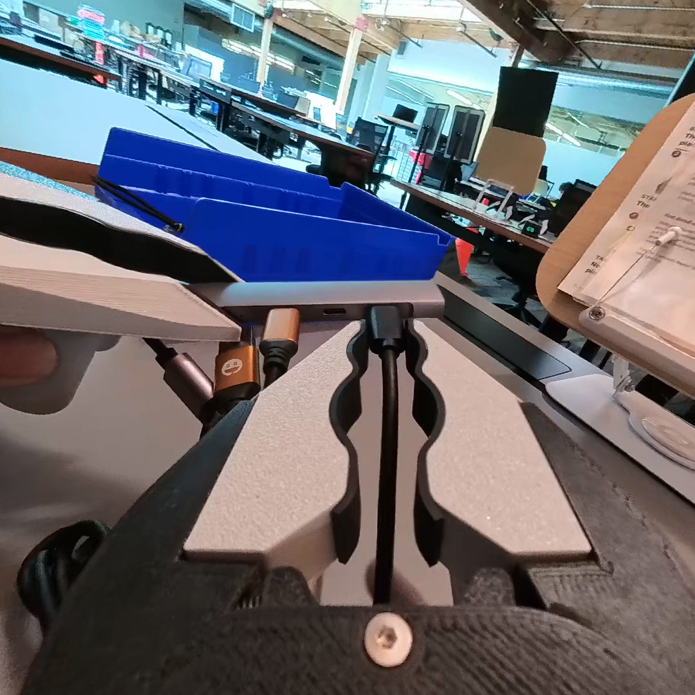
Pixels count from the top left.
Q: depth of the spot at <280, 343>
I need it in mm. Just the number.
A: 136
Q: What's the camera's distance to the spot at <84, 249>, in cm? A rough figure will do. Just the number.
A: 16
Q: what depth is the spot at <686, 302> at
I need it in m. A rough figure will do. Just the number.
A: 0.27
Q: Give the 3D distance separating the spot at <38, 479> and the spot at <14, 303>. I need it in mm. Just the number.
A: 111
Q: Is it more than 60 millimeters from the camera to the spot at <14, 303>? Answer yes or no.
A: Yes.
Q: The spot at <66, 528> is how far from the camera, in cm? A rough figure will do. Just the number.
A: 17
